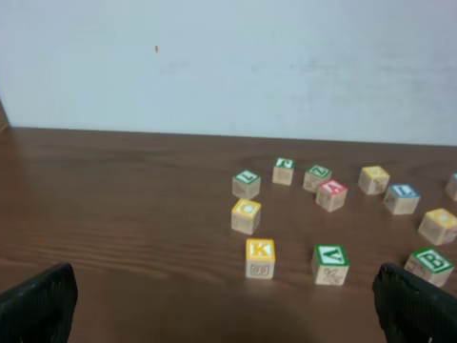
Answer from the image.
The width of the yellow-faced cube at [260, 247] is 3.0 cm.
